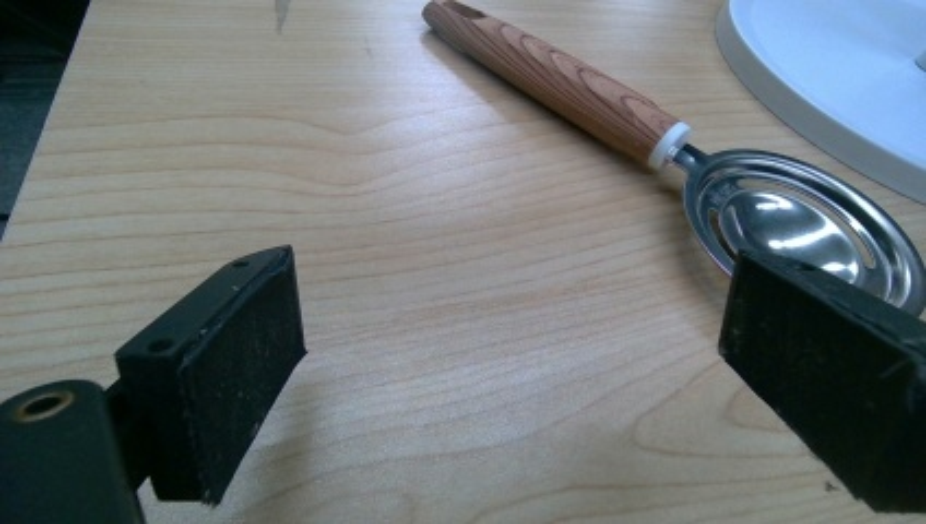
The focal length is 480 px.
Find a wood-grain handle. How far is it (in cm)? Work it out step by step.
Location: (592, 101)
Endpoints: (539, 99), (567, 55)
Apparent size = sqrt((567 - 539)^2 + (99 - 55)^2) = 52 px
Real size ≈ 1.8 cm
Distance from the camera = focal length * real size / apparent size = 480 * 1.8 / 52 = 16.6 cm
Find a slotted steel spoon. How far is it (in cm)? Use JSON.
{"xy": [767, 204], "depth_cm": 15.4}
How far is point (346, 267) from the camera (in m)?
0.131
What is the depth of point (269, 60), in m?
0.181
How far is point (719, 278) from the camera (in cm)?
14.7
